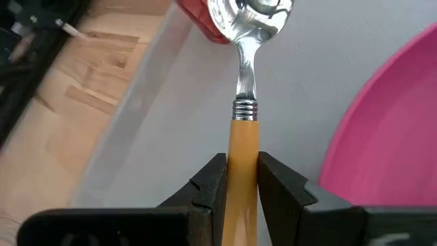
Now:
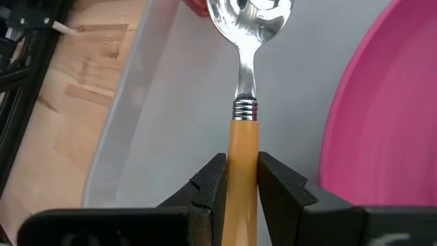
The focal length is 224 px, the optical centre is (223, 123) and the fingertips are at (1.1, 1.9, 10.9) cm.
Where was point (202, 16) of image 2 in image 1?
[213, 42]
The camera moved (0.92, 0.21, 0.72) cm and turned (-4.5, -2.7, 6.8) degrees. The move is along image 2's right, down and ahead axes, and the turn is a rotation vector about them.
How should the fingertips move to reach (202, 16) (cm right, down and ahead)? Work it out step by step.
Same point in image 1: (213, 42)
Lens distortion: small
Corrected for the turn = (213, 42) rotated by (4.5, 2.7, -6.8) degrees = (213, 23)
Parallax in x = 213 - 202 = 11 px
Pixels from centre = 213 - 223 = -10 px
Depth = (focal length * move right - pixels from centre * move ahead) / parallax = (224 * 0.92 - (-10) * 0.72) / 11 = (206.08 - (-7.2)) / 11 = 213.28 / 11 = 19.4 cm
Right of the camera = (x - centre x) * depth / focal length = (202 - 223) * 19.4 / 224 = -1.8 cm
Down from the camera = (y - centre y) * depth / focal length = (16 - 123) * 19.4 / 224 = -9.3 cm
Offset = (right, down, depth) - fingertips = (-1.8, -9.3, 19.4) - (1.1, 1.9, 10.9) = (-2.9, -11.2, 8.5) cm
Between the fingers? no
